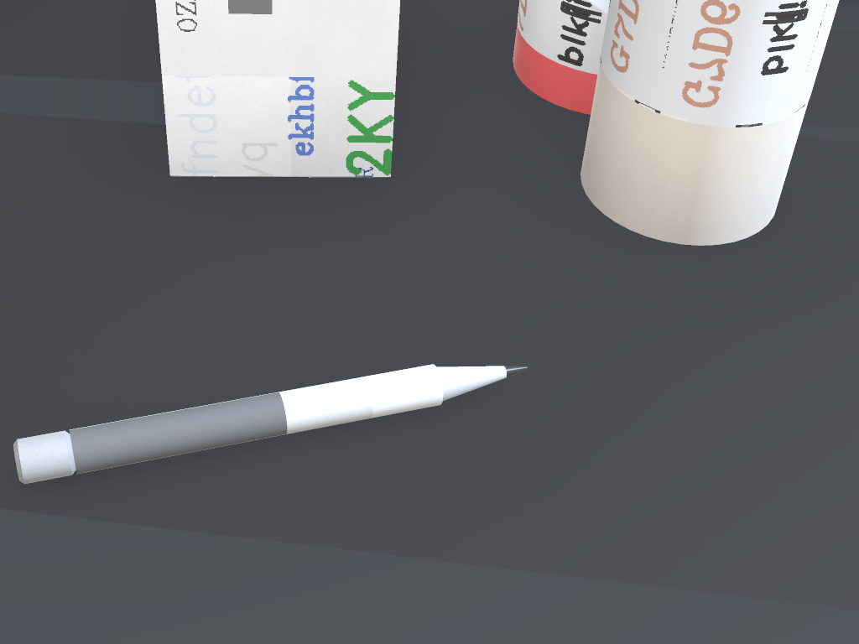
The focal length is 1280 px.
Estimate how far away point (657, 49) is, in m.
0.334
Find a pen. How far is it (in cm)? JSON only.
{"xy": [246, 419], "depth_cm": 29.1}
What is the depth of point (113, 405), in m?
0.304
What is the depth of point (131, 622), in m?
0.258
